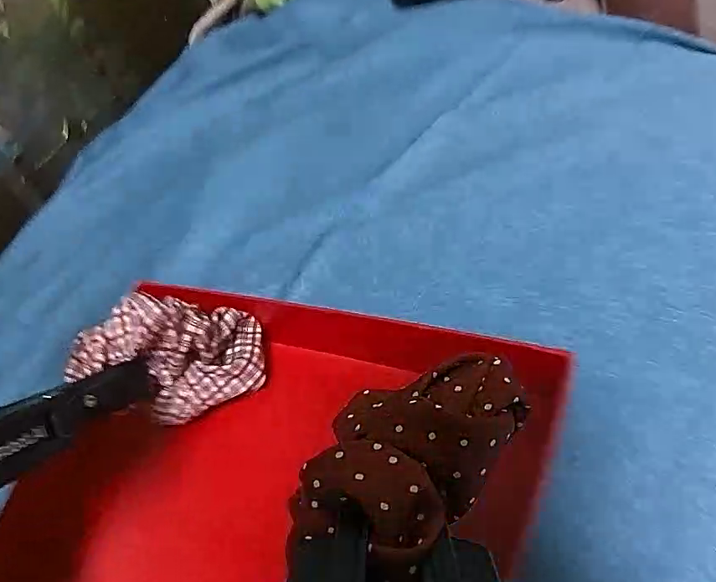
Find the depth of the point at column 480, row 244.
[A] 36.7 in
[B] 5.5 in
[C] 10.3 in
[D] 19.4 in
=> C
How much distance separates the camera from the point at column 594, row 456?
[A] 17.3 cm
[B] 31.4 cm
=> A
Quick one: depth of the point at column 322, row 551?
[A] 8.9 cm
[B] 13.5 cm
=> A
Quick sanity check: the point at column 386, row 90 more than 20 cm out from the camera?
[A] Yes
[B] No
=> A
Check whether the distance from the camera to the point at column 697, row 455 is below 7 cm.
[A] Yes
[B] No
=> B
